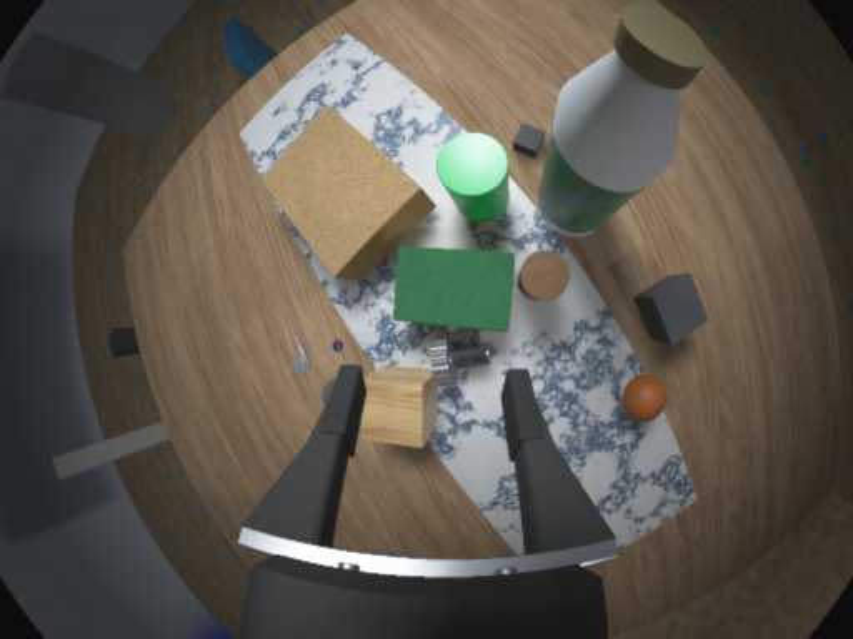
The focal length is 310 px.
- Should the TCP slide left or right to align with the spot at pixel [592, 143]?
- Right, as far as I can tell.
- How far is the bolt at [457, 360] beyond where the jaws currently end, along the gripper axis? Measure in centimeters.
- 9 cm or so.
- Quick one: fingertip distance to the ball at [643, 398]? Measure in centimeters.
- roughly 18 cm
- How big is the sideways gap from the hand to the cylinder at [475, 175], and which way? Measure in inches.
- 1 in right, more or less.
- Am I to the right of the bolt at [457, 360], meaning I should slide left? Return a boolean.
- false
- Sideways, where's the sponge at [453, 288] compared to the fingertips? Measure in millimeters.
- It comes to 13 mm right.
